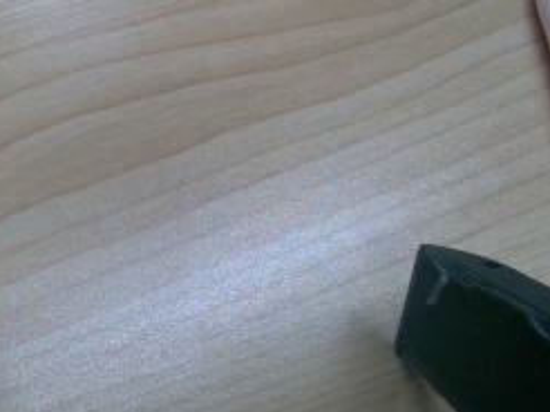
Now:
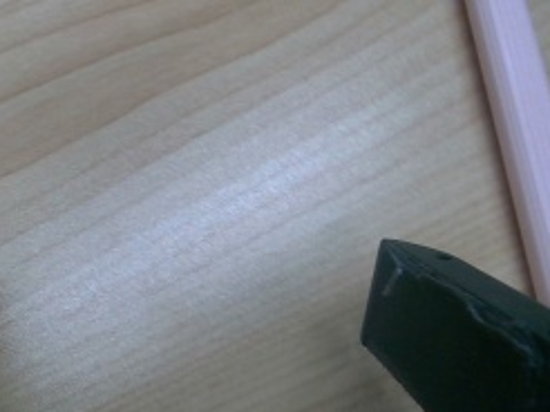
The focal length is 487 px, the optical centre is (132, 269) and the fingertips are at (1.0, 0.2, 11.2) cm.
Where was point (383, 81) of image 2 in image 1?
[468, 143]
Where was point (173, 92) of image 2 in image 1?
[245, 130]
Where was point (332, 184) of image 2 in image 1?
[411, 243]
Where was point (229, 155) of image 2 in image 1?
[300, 200]
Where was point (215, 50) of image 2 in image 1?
[291, 94]
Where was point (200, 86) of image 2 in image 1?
[274, 127]
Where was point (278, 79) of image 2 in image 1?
[356, 129]
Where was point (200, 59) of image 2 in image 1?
[274, 101]
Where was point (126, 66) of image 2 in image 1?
[197, 99]
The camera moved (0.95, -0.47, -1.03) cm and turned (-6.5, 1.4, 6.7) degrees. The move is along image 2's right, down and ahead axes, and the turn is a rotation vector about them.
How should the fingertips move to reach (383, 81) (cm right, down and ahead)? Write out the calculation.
Match in image 1: (468, 143)
Lens distortion: small
Without the rotation = (468, 143) rotated by (6.5, -1.4, -6.7) degrees = (444, 45)
Parallax in x = 444 − 383 = 61 px
Pixels from centre = 444 − 132 = 312 px
Depth = (focal length × move right − pixels from centre × move ahead) / parallax = (487 × 0.95 − 312 × (-1.03)) / 61 = (462.65 − (-321.36)) / 61 = 784.01 / 61 = 12.9 cm
Right of the camera = (x − centre x) × depth / focal length = (383 − 132) × 12.9 / 487 = 6.6 cm
Down from the camera = (y − centre y) × depth / focal length = (81 − 269) × 12.9 / 487 = -5.0 cm
From the fingertips = (right, down, depth) − fingertips = (6.6, -5.0, 12.9) − (1.0, 0.2, 11.2) = (5.6, -5.2, 1.7) cm
Between the fingers? no
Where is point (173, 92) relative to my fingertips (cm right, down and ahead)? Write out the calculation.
Match in image 1: (245, 130)
Lens distortion: small
Without the rotation = (245, 130) rotated by (6.5, -1.4, -6.7) degrees = (216, 57)
Parallax in x = 216 − 173 = 43 px
Pixels from centre = 216 − 132 = 84 px
Depth = (focal length × move right − pixels from centre × move ahead) / parallax = (487 × 0.95 − 84 × (-1.03)) / 43 = (462.65 − (-86.52)) / 43 = 549.17 / 43 = 12.8 cm
Right of the camera = (x − centre x) × depth / focal length = (173 − 132) × 12.8 / 487 = 1.1 cm
Down from the camera = (y − centre y) × depth / focal length = (92 − 269) × 12.8 / 487 = -4.7 cm
From the fingertips = (right, down, depth) − fingertips = (1.1, -4.7, 12.8) − (1.0, 0.2, 11.2) = (0.1, -4.9, 1.6) cm
Between the fingers? no
